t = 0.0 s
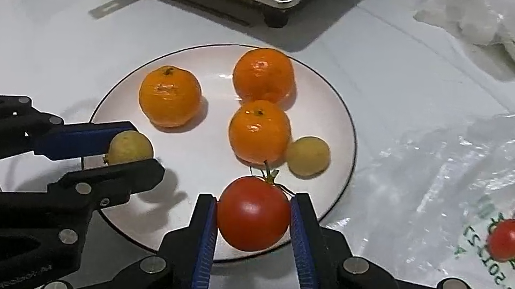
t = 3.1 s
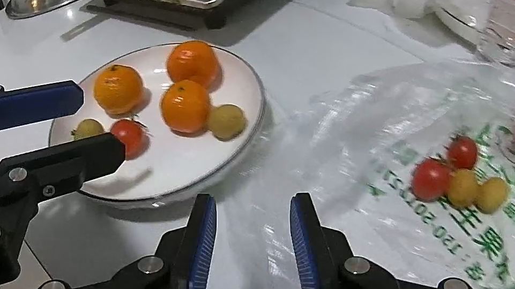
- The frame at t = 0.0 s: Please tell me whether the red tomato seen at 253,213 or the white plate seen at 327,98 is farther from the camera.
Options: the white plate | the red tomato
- the white plate
